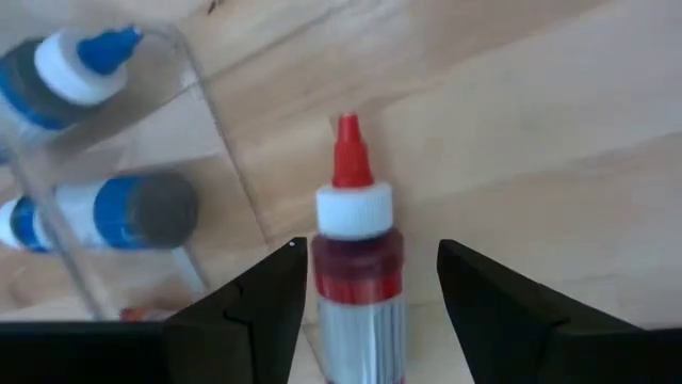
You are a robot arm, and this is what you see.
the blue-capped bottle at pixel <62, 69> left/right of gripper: Left
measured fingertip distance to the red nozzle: 2.9 cm
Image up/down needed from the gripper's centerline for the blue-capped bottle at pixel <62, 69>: Up
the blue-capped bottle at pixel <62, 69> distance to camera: 13.1 cm
